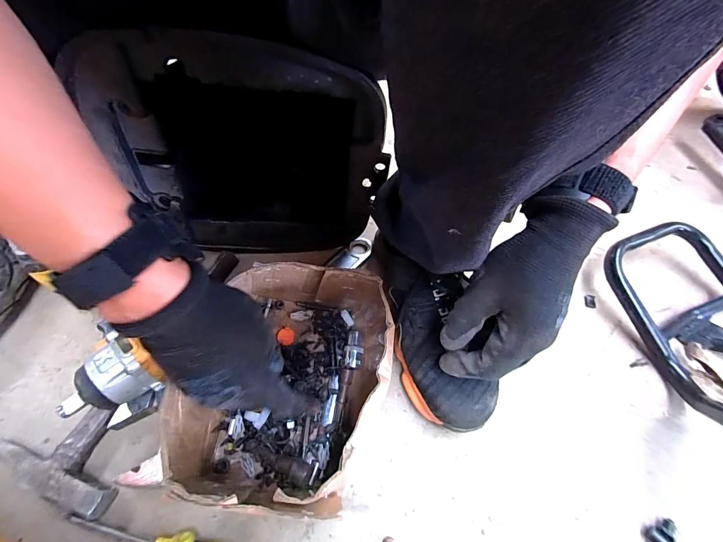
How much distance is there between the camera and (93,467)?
0.30 meters

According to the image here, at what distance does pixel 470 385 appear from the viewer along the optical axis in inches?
11.81

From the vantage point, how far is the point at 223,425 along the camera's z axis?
1.029 feet

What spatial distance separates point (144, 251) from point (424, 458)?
301mm

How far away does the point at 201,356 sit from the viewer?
0.20 m

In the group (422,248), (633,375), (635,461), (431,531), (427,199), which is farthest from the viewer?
(633,375)

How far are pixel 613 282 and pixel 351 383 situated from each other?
13.74 inches

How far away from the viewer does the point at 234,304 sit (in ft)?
0.71

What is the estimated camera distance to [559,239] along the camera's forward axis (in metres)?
0.23

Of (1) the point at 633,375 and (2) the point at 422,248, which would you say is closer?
(2) the point at 422,248

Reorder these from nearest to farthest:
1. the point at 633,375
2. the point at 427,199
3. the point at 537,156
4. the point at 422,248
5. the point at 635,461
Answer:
1. the point at 537,156
2. the point at 427,199
3. the point at 422,248
4. the point at 635,461
5. the point at 633,375

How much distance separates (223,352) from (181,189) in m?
0.25

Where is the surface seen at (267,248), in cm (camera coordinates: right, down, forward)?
(-12.7, -3.0, 43.6)

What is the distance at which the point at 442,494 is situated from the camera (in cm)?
30.1

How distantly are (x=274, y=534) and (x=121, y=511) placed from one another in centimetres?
13.8

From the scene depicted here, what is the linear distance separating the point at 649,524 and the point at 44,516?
536 millimetres

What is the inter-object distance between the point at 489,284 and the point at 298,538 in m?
0.27

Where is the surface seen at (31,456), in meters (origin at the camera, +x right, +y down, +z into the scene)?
(-0.293, 0.165, 0.288)

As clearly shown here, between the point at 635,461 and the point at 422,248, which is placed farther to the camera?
the point at 635,461

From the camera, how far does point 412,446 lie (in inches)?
12.76

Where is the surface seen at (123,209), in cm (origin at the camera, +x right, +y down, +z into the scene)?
(-12.7, -3.3, 17.3)

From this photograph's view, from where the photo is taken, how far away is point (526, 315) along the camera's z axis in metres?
0.23

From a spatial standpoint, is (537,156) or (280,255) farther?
(280,255)
